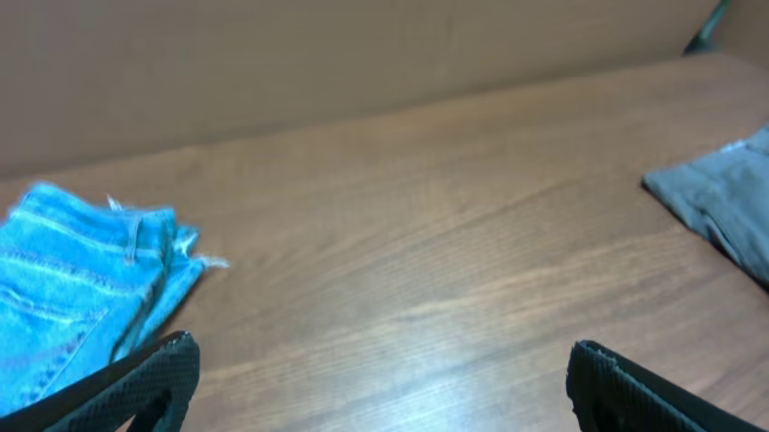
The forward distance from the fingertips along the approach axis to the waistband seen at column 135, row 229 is 27.9 cm.
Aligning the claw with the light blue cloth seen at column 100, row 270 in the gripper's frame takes 28.9 cm to the left and 14.9 cm down.
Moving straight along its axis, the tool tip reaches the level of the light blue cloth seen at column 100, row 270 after 25.5 cm.
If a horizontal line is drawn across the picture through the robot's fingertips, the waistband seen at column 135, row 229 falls above it.
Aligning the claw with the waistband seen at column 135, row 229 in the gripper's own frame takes 25.6 cm to the left and 11.4 cm down.
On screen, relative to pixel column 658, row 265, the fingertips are lower.
